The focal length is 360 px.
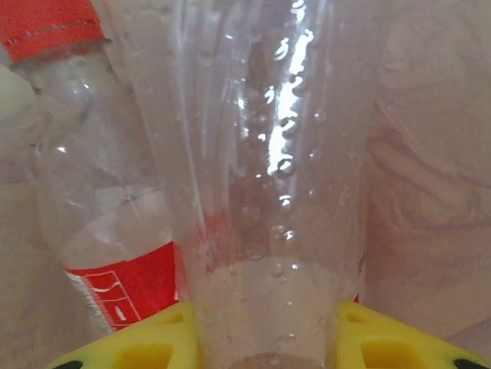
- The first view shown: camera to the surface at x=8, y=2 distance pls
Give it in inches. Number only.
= 4.2
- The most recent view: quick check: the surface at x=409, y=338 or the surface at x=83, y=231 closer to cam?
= surface at x=409, y=338
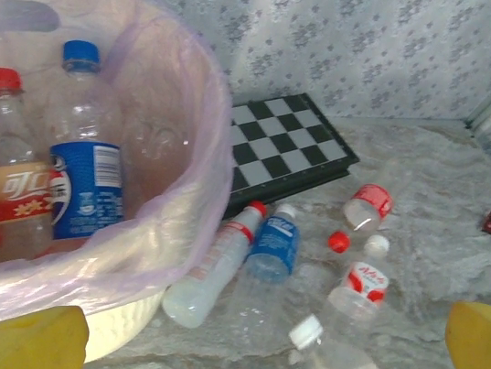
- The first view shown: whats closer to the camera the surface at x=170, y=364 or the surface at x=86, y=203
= surface at x=170, y=364
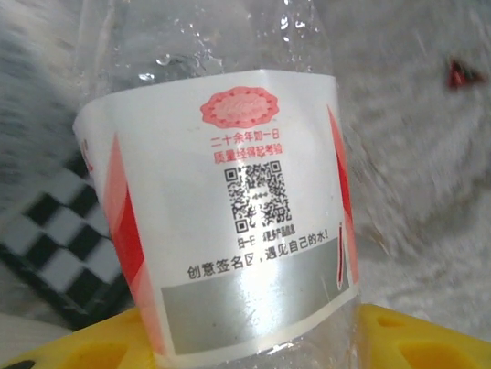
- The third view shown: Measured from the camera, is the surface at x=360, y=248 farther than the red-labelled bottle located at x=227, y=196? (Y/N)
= Y
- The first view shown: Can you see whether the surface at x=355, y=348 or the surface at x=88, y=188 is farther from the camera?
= surface at x=88, y=188
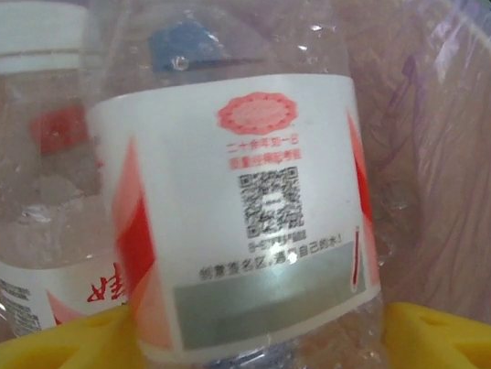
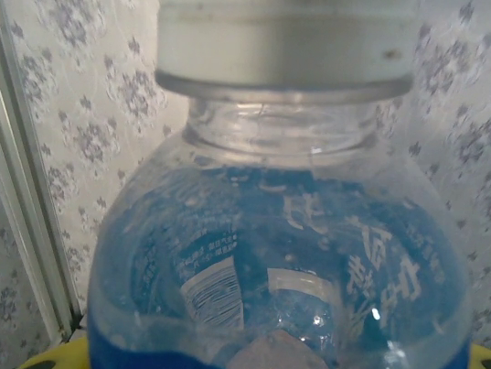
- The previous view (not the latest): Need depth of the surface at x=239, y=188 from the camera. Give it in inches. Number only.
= 2.7
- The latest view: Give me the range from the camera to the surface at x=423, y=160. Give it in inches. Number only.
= 14.5
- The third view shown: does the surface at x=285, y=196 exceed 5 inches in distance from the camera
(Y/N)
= N
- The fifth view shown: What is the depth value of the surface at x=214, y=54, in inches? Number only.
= 11.9
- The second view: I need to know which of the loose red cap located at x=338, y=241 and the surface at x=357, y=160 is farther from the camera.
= surface at x=357, y=160
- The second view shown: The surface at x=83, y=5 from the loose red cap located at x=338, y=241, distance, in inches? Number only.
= 16.4
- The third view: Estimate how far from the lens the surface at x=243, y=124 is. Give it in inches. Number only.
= 2.5
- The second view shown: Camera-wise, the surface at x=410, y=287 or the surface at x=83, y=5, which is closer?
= surface at x=83, y=5
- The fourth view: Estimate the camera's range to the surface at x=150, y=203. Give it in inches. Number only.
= 2.8
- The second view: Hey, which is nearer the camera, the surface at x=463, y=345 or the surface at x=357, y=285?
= surface at x=463, y=345
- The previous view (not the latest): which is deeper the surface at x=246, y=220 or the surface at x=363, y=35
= surface at x=363, y=35
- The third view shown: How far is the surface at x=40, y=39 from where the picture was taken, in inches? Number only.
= 16.6
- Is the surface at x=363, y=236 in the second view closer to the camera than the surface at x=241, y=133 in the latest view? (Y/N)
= N
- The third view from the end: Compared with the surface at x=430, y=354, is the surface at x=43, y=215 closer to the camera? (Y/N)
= N
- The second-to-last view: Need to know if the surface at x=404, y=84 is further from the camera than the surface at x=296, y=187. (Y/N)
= Y
